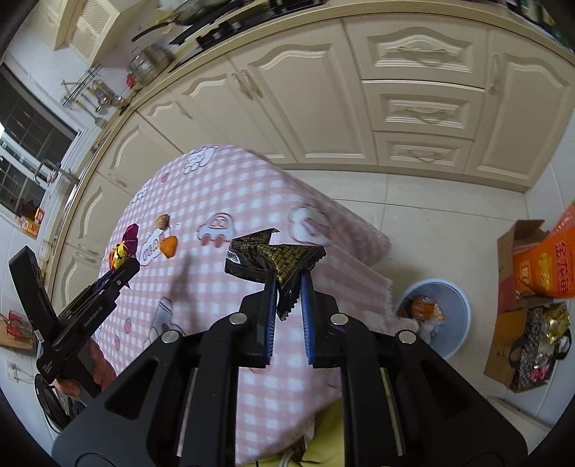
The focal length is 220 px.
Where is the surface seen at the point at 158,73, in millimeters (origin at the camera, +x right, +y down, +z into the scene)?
(-877, -994, 1045)

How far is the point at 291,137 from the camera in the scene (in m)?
0.947

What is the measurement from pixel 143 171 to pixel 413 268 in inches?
59.04

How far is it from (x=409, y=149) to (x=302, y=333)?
83.2cm

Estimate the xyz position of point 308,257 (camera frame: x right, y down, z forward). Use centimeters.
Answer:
(1.1, 2.1, 12.6)

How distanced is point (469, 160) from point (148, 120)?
1.664 meters

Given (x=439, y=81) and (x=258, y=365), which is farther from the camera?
(x=439, y=81)

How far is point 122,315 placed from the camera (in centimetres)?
29.5

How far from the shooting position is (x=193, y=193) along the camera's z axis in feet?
1.079

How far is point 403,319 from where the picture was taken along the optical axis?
0.324m

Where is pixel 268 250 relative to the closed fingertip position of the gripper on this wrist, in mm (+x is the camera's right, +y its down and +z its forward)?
(-13, -19, 1)

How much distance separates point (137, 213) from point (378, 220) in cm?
88.1

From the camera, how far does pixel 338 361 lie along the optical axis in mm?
67

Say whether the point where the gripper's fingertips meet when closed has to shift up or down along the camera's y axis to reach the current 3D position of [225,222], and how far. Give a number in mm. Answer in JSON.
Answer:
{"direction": "up", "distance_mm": 35}

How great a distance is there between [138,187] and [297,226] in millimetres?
1281

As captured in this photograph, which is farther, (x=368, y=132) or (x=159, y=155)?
(x=159, y=155)

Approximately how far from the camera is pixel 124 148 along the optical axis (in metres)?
0.974

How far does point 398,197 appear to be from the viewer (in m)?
0.908

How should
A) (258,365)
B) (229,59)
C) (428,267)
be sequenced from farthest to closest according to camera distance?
(428,267) → (229,59) → (258,365)

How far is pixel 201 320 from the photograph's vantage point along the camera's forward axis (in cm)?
22.3

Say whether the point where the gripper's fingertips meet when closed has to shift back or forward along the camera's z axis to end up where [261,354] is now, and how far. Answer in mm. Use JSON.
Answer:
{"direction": "back", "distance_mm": 62}

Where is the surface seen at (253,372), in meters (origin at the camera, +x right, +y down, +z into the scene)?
(-0.034, 0.144, 0.174)

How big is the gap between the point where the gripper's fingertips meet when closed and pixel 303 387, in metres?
0.111

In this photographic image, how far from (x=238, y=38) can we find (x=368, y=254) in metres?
0.705

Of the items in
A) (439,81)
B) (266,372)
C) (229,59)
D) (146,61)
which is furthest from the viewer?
(146,61)

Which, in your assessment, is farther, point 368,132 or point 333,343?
point 368,132

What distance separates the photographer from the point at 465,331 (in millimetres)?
400
